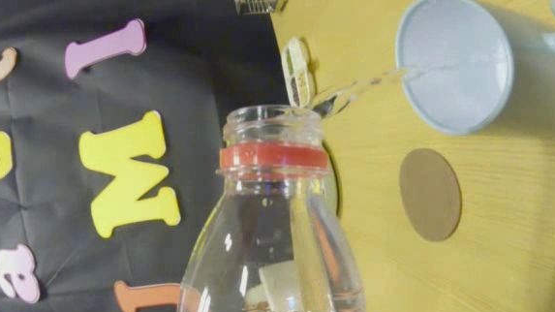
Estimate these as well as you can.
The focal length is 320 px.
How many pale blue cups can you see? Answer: There is one pale blue cup.
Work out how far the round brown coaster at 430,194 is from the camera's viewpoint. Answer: About 25.8 cm
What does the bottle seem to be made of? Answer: The bottle seems to be made of clear plastic.
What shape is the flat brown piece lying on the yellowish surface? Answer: The flat brown piece is round.
